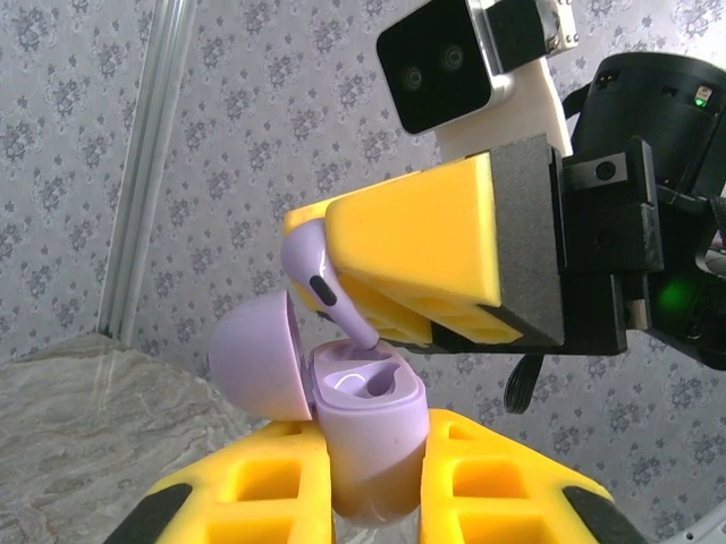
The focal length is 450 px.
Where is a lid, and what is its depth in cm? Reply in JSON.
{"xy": [255, 356], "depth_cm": 7.4}
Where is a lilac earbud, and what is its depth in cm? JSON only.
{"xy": [306, 263], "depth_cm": 9.8}
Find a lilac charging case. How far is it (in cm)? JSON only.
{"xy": [278, 388], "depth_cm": 7.3}
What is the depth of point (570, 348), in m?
0.134
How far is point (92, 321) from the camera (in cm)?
75.6
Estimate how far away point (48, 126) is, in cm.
57.0
